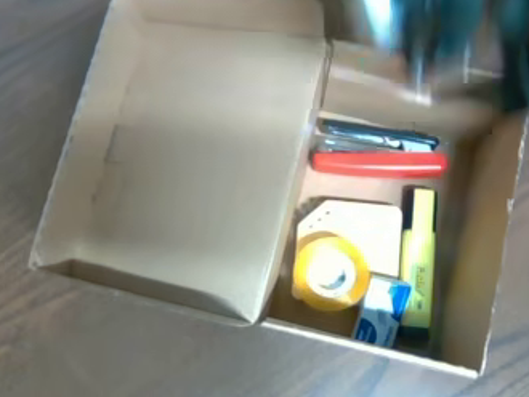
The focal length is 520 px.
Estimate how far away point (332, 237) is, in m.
0.40
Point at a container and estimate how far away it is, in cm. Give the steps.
Location: (189, 159)
Edge pixels: (254, 324), (326, 37)
Span in the image = √((326 - 254)² + (324 - 37)²) = 296 px
Physical span ≈ 19.3 cm
Distance from the camera = focal length · physical span / span in the image = 520 · 19.3 / 296 = 33.9 cm
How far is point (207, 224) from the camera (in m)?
0.33
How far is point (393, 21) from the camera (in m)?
0.18
